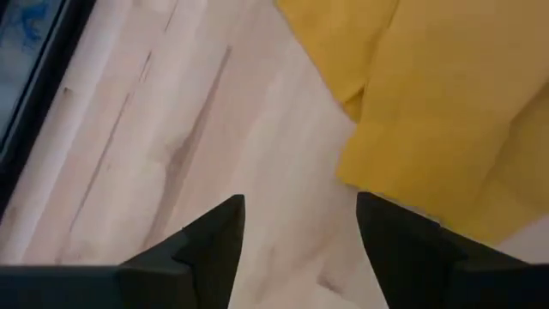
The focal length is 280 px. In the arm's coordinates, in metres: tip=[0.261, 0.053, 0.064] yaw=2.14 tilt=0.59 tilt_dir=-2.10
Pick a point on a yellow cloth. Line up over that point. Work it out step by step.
Yellow cloth: pixel (433, 64)
Going straight down, the gripper lands at: (327, 204)
Gap right in the image ≈ 0.069 m
Gap up in the image ≈ 0.083 m
Image right, in the arm's axes = (cos(yaw), sin(yaw)) = (cos(2.14), sin(2.14)) = (-0.539, 0.842)
Image up, in the arm's axes = (-sin(yaw), cos(yaw)) = (-0.842, -0.539)
Move = gap right × image right + gap up × image up = 0.069 × (-0.539, 0.842) + 0.083 × (-0.842, -0.539) = (-0.107, 0.013) m
Target = tip + move = (0.261, 0.053) + (-0.107, 0.013) = (0.154, 0.066) m
Distance to move = √((-0.107)² + 0.013²) = 0.108 m
Lined up before the move (within 0.02 m)? 0.108 ≥ 0.02, so no
